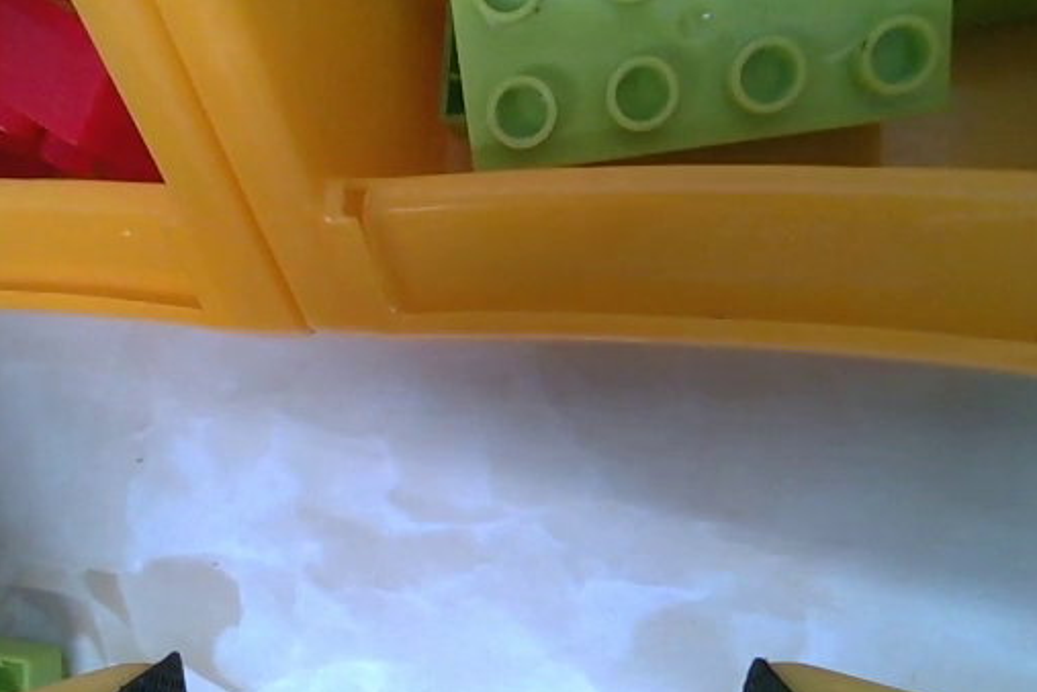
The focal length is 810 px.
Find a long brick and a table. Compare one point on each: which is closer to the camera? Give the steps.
Long brick: at (700, 23), depth ≈ 10.4 cm
Table: at (618, 555), depth ≈ 14.4 cm
Depths: 10.4 < 14.4
Answer: long brick
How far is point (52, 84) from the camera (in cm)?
13.6
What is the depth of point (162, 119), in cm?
9.7
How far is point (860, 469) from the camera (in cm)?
13.2
